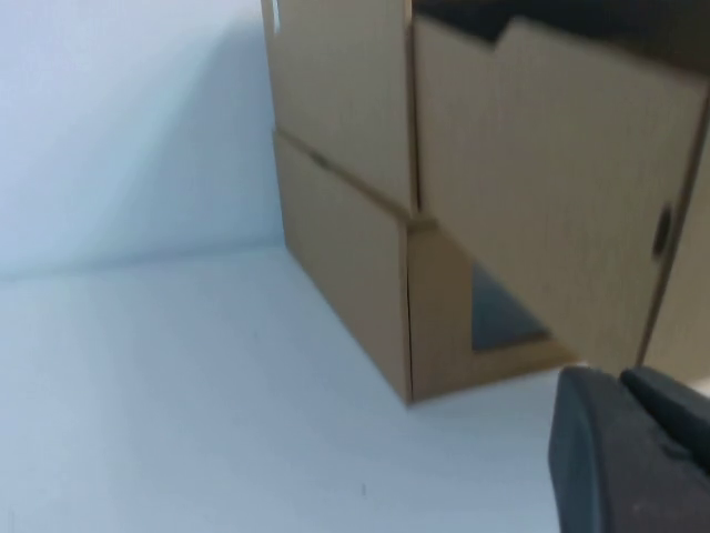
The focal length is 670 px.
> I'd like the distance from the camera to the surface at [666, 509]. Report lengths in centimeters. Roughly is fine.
The surface at [666, 509] sits about 7 cm away.
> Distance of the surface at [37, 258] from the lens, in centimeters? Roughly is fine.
I'd estimate 69 cm.
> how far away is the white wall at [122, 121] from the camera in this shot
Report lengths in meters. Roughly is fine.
It's 0.65 m away.
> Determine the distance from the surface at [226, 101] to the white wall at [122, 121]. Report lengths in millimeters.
It's about 101 mm.
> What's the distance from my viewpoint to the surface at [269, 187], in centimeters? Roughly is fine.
Somewhere near 72 cm.
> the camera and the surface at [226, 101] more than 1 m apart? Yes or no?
no
